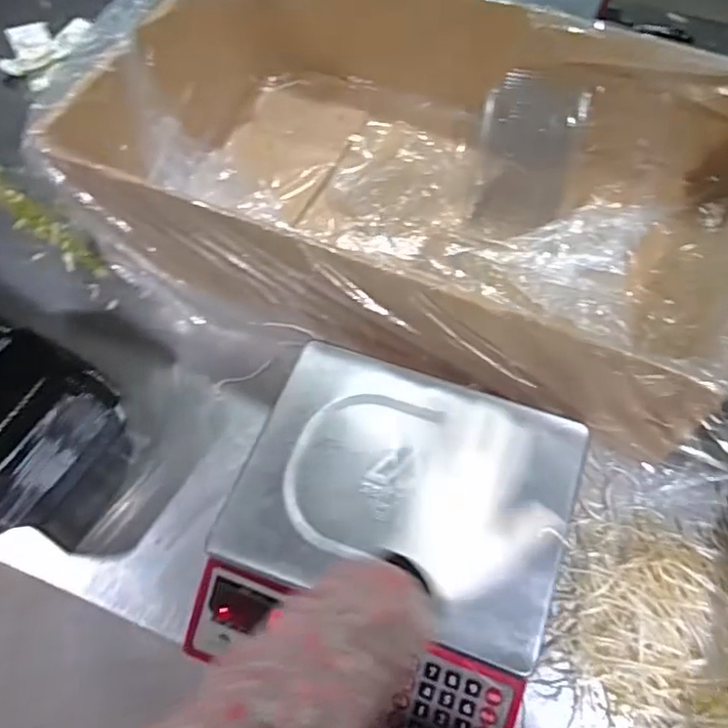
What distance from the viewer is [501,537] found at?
0.498 meters

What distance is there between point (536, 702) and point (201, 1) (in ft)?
2.892

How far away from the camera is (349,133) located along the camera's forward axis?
868mm

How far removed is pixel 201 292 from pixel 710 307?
58.5 cm

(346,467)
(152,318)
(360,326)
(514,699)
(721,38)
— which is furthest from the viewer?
(721,38)

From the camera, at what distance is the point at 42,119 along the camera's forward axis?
0.670 m

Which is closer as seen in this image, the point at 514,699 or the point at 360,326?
the point at 514,699

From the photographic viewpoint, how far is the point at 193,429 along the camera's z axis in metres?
0.709

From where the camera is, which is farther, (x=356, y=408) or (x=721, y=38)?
(x=721, y=38)

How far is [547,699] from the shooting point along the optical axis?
0.551m

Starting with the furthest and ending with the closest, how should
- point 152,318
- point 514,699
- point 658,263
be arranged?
point 152,318
point 658,263
point 514,699

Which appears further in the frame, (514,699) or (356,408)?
(356,408)

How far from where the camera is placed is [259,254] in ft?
1.999

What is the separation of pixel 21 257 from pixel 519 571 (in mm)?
759

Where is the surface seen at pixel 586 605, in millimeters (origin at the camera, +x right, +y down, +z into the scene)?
(215, 231, 565)

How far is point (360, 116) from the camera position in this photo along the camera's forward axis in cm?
87.5

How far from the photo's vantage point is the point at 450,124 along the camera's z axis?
83.9cm

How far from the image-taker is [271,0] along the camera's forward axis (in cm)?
85.9

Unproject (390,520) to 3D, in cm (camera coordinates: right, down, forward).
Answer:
(2.6, 13.6, 53.3)

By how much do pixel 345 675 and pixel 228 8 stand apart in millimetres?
805

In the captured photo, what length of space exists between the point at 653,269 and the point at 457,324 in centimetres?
30.8

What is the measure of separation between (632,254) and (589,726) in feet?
1.648

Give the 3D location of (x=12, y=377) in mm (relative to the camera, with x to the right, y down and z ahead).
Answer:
(-369, 12, 687)
